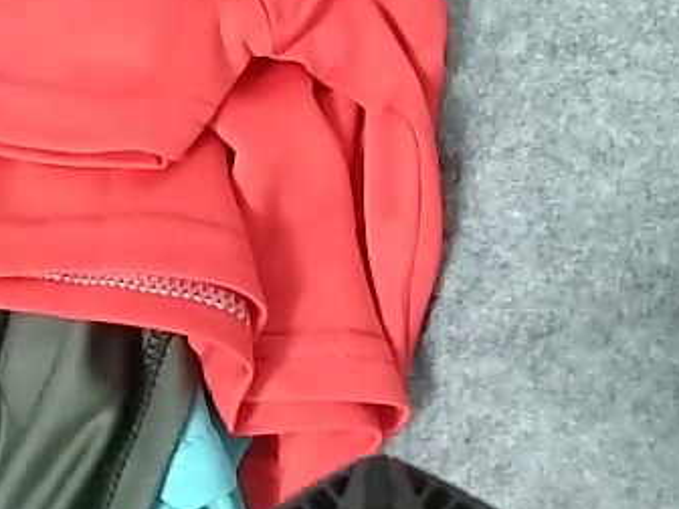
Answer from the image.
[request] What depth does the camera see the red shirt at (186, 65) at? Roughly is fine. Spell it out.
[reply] two hundred forty-one millimetres
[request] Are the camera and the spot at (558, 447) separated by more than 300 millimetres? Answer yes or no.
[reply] no
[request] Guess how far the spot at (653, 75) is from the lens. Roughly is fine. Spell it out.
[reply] two hundred forty-three millimetres
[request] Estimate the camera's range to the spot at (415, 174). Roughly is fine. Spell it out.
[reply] two hundred thirty-four millimetres
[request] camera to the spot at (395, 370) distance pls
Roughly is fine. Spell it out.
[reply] two hundred thirty millimetres
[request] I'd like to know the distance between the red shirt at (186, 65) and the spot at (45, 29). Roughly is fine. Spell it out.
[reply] thirty-seven millimetres
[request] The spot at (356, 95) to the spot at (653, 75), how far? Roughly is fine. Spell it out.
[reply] eighty millimetres
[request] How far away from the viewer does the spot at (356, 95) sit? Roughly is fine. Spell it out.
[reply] two hundred forty-six millimetres
